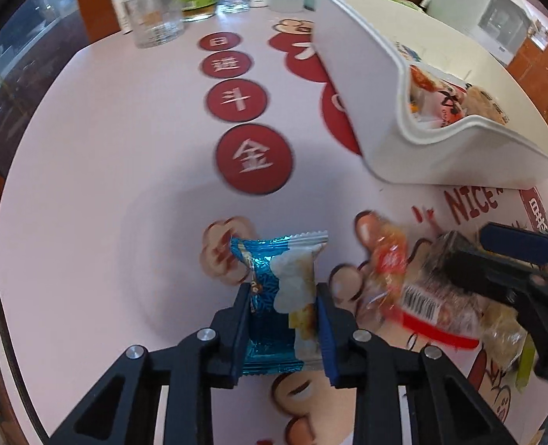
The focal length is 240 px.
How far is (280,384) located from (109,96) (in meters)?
0.30

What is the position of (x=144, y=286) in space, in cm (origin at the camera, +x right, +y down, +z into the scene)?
(-7.8, 3.8, 12.6)

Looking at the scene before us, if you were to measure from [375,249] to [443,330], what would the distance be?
0.08 metres

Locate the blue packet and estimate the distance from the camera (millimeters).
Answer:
(278, 278), 102 millimeters

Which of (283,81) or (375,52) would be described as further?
(283,81)

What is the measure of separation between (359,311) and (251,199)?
0.10 m

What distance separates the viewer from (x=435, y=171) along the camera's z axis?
14.0 centimetres

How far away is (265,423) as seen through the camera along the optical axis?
0.329 feet

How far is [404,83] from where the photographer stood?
0.09 metres

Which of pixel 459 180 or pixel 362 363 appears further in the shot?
pixel 459 180

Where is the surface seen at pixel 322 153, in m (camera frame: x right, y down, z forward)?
(0.036, -0.051, 0.168)

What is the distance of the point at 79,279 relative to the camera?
0.12 m

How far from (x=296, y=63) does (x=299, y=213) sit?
178mm

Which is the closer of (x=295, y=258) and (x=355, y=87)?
(x=295, y=258)

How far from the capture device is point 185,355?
6.4 cm

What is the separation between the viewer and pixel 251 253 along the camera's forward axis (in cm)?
11.1

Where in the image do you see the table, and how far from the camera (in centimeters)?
(99, 184), 14.8 centimeters

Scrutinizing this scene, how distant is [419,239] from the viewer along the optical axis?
148 mm

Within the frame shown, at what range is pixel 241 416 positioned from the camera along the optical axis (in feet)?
0.33
